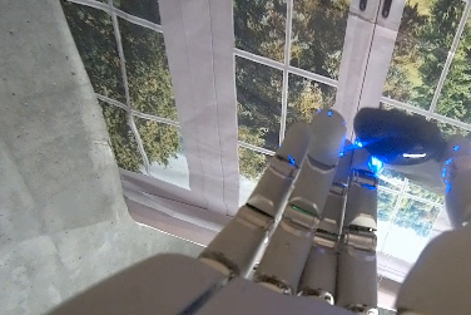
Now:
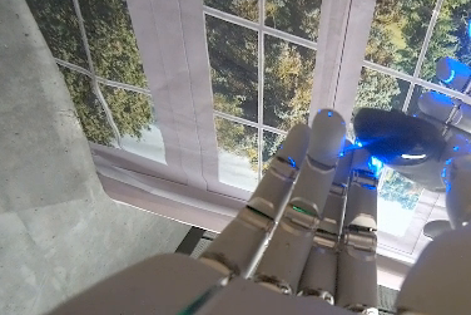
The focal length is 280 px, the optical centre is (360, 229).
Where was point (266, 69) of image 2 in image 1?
[288, 104]
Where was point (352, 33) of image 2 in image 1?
[371, 72]
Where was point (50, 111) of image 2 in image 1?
[87, 140]
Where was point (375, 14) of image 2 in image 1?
[393, 55]
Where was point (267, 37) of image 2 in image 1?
[291, 75]
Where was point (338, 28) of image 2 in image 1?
[358, 68]
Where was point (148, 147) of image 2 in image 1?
[174, 174]
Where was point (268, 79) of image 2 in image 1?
[291, 113]
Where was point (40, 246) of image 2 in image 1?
[67, 267]
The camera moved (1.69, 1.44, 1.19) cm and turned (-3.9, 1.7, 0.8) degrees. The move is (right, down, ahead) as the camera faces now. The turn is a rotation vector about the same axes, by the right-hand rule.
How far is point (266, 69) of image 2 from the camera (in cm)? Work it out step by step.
Same point in image 1: (288, 104)
Lens distortion: small, but non-square pixels can throw off triangulation
Estimated depth ≈ 60.9 cm
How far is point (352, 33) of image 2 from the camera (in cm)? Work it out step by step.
Same point in image 1: (371, 72)
Lens distortion: small, but non-square pixels can throw off triangulation
Estimated depth ≈ 55.4 cm
